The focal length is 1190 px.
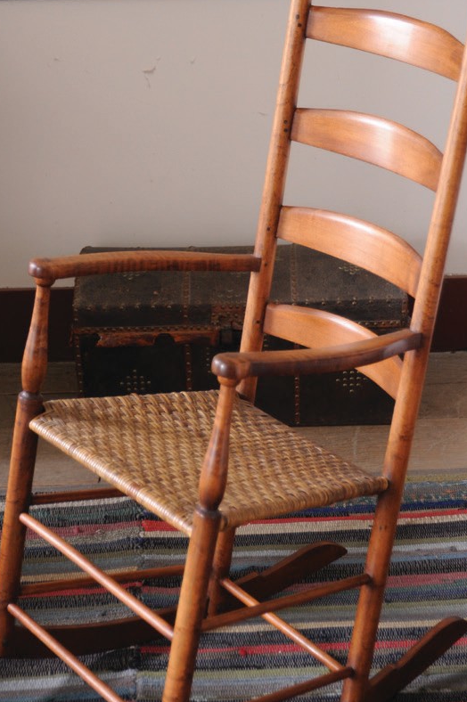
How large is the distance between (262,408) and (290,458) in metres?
0.90

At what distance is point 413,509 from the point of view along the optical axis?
2322 mm

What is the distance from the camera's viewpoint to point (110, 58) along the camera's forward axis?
272 centimetres

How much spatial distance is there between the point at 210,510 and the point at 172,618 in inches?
24.5

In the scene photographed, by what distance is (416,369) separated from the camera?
5.37 feet

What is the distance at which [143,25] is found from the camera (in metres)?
2.69

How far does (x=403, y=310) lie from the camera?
251 cm

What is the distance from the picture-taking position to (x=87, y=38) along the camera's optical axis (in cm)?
270

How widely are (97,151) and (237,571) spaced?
3.67 feet

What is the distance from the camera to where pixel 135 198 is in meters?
2.83

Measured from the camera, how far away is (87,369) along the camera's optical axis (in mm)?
2553

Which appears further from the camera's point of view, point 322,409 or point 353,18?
point 322,409

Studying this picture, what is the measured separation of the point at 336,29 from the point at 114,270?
1.60 feet

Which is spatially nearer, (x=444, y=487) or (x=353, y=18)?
(x=353, y=18)

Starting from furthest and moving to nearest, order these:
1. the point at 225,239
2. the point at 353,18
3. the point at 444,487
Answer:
the point at 225,239
the point at 444,487
the point at 353,18

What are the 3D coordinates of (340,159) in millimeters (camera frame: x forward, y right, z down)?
(2786, 250, -451)

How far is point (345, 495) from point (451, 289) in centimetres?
138

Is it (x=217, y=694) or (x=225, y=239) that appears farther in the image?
(x=225, y=239)

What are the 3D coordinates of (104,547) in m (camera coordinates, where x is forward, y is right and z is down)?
(2.22, -0.24, 0.36)

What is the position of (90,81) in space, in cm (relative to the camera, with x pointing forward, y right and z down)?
(274, -33, -62)

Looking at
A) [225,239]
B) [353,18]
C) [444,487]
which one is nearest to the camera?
[353,18]

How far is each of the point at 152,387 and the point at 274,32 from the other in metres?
0.86

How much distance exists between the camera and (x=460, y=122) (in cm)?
153
